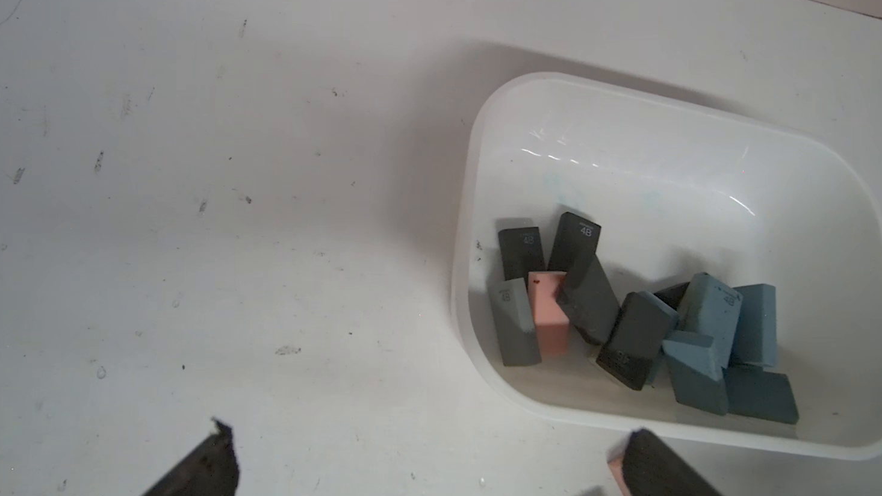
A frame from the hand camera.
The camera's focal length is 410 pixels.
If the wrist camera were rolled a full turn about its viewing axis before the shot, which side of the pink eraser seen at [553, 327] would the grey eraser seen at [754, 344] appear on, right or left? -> right
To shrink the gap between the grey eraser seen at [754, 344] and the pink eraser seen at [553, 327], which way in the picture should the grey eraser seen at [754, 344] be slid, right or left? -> left
